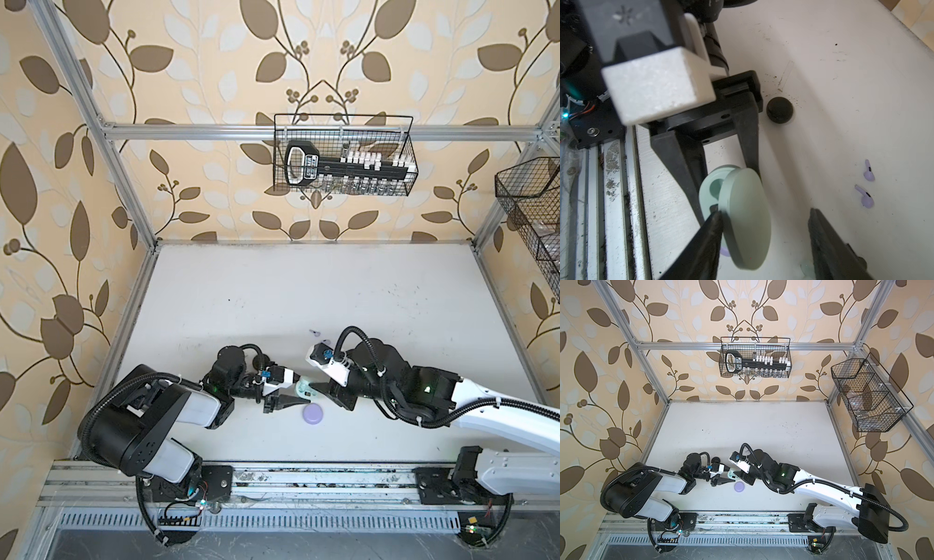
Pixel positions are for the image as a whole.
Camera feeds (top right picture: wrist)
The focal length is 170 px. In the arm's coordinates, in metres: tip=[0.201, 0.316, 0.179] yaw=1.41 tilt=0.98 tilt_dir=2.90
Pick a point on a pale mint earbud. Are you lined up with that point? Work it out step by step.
Pale mint earbud: pixel (806, 266)
Going straight down, the gripper lands at: (759, 220)
Error right in the picture ≈ 0.077 m
Error up in the picture ≈ -0.048 m
Picture right, in the arm's axes = (cos(yaw), sin(yaw)) = (cos(1.41), sin(1.41)) = (0.160, 0.987)
Picture up, in the arm's axes = (-sin(yaw), cos(yaw)) = (-0.987, 0.160)
Move = error right * picture right + error up * picture up = 0.077 * (0.160, 0.987) + (-0.048) * (-0.987, 0.160) = (0.060, 0.068) m
Target = tip + move = (0.201, 0.316) + (0.060, 0.068) = (0.261, 0.384) m
Distance to move = sqrt(0.060^2 + 0.068^2) = 0.091 m
Lined up (within 0.02 m)? 0.091 >= 0.02, so no
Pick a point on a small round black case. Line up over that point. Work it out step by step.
Small round black case: pixel (779, 110)
Going straight down, the gripper lands at: (759, 220)
Error right in the picture ≈ 0.046 m
Error up in the picture ≈ 0.162 m
Picture right, in the arm's axes = (cos(yaw), sin(yaw)) = (cos(1.41), sin(1.41)) = (0.160, 0.987)
Picture up, in the arm's axes = (-sin(yaw), cos(yaw)) = (-0.987, 0.160)
Move = error right * picture right + error up * picture up = 0.046 * (0.160, 0.987) + 0.162 * (-0.987, 0.160) = (-0.153, 0.071) m
Target = tip + move = (0.201, 0.316) + (-0.153, 0.071) = (0.048, 0.387) m
Distance to move = sqrt((-0.153)^2 + 0.071^2) = 0.169 m
Lined up already (within 0.02 m)? 0.169 >= 0.02, so no
